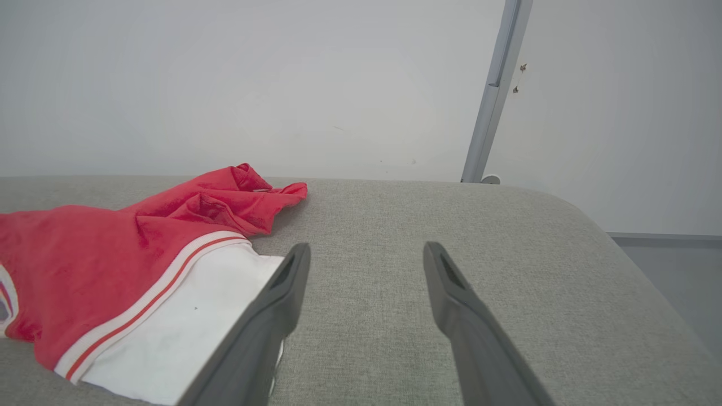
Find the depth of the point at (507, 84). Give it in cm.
Roughly 51.2 cm
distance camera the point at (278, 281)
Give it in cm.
Roughly 8.9 cm
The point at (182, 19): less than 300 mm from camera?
No
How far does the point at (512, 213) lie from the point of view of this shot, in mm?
Roughly 332 mm
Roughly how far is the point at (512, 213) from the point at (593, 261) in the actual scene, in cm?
Roughly 9.0 cm
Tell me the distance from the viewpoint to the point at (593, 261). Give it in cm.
Roughly 27.4 cm
